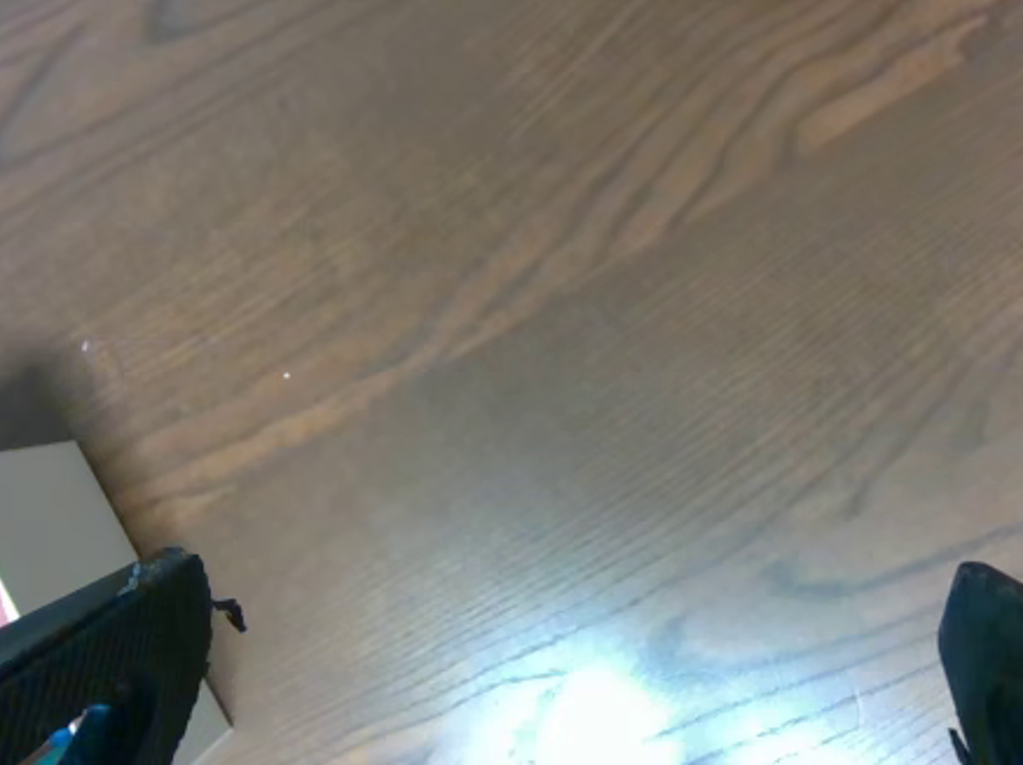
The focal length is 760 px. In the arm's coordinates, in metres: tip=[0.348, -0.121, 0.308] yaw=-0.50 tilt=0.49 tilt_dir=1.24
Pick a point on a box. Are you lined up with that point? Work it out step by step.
Box: at (24, 497)
Where the gripper would land: (623, 437)
Offset right in the picture ≈ -0.302 m
Offset up in the picture ≈ -0.029 m
Picture right, in the arm's axes = (cos(yaw), sin(yaw)) = (cos(-0.50), sin(-0.50)) = (0.878, -0.479)
Picture up, in the arm's axes = (-sin(yaw), cos(yaw)) = (0.479, 0.878)
Move = offset right * picture right + offset up * picture up = -0.302 * (0.878, -0.479) + (-0.029) * (0.479, 0.878) = (-0.279, 0.119) m
Goal = tip + move = (0.348, -0.121) + (-0.279, 0.119) = (0.069, -0.002) m
Distance to move = sqrt((-0.279)^2 + 0.119^2) = 0.303 m
Lined up (within 0.02 m)? 0.303 >= 0.02, so no
